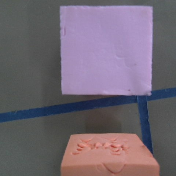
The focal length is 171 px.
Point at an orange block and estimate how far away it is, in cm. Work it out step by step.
Location: (108, 157)
Endpoints: (64, 154), (152, 154)
Span in pixels = 152 - 64 = 88 px
Real span ≈ 6.1 cm
Depth = focal length * real span / span in pixels = 171 * 6.1 / 88 = 11.9 cm
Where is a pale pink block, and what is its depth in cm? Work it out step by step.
Location: (105, 49)
Endpoints: (60, 50), (152, 50)
Span in pixels = 152 - 60 = 92 px
Real span ≈ 6.2 cm
Depth = focal length * real span / span in pixels = 171 * 6.2 / 92 = 11.5 cm
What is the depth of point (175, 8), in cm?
17.1
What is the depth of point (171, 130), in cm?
18.0
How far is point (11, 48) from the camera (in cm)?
17.2
